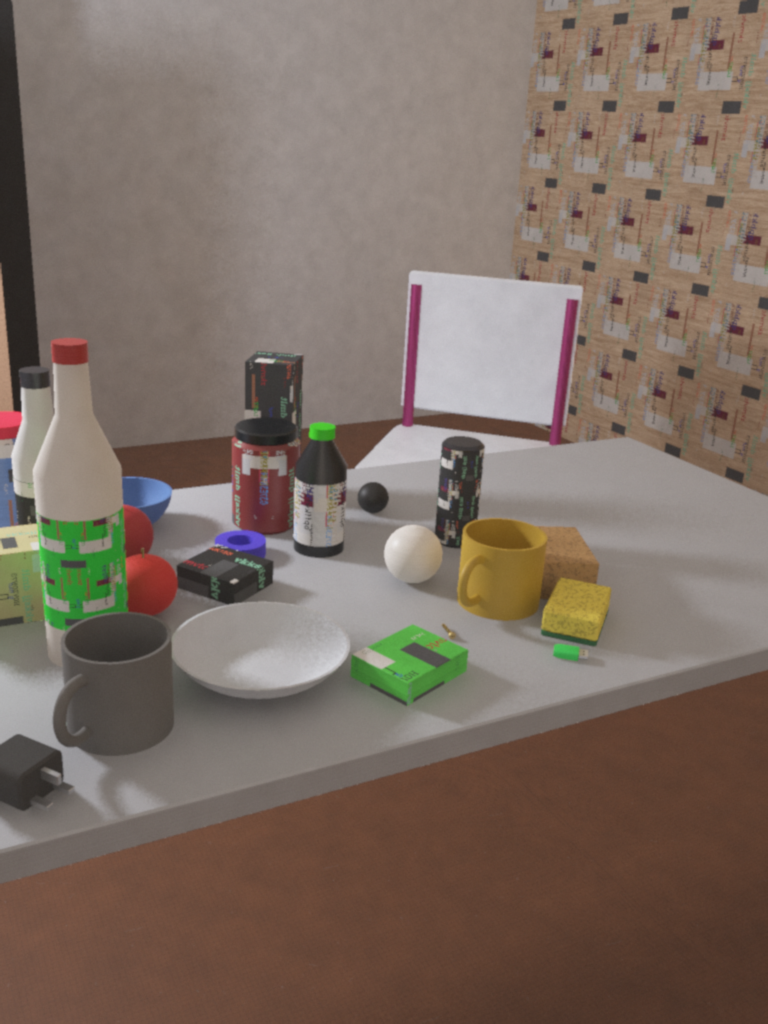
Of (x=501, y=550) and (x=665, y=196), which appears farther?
(x=665, y=196)

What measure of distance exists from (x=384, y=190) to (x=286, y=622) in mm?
3175

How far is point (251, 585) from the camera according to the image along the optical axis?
1058 mm

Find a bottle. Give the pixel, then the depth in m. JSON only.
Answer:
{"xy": [320, 495], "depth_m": 1.139}

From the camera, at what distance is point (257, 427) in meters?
1.201

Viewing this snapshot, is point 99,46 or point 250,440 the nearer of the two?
point 250,440

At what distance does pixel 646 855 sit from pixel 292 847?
624 mm

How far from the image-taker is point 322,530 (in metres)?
1.156

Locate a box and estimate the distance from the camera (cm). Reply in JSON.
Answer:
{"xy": [409, 664], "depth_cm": 89.7}

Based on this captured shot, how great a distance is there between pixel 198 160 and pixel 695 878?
9.334 ft

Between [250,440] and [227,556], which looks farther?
[250,440]

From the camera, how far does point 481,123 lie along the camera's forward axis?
12.921 feet

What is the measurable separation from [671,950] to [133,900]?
2.794ft

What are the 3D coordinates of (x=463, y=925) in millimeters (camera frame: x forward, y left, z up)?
(1534, -126, -656)

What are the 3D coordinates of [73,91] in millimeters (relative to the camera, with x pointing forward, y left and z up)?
(3162, 1015, 1375)

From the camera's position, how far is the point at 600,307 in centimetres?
379.4

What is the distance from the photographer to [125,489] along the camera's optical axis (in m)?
1.266

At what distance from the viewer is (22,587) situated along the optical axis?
96.6cm

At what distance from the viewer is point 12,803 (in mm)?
713
